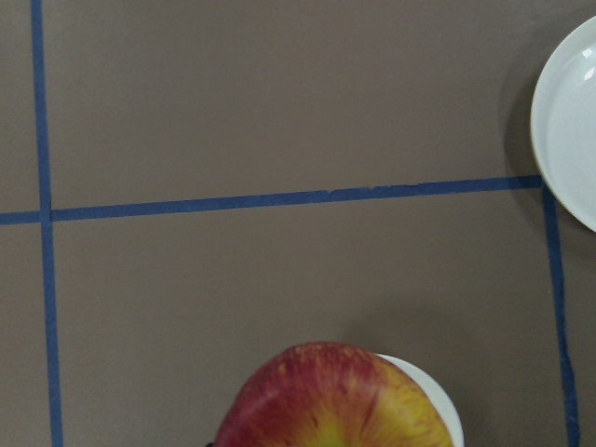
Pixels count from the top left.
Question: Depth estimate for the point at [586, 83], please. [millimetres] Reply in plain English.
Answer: Measured from the camera, the point at [586, 83] is 332 millimetres away.

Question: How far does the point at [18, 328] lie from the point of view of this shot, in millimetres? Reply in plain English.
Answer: The z-distance from the camera to the point at [18, 328] is 361 millimetres.

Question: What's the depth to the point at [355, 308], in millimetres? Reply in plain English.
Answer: The camera is separated from the point at [355, 308] by 342 millimetres.

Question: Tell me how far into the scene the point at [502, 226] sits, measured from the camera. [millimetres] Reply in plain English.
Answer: Looking through the camera, the point at [502, 226] is about 337 millimetres away.

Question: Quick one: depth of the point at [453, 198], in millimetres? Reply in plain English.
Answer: Looking through the camera, the point at [453, 198] is about 340 millimetres away.

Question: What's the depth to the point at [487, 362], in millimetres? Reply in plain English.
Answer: From where the picture was taken, the point at [487, 362] is about 333 millimetres away.

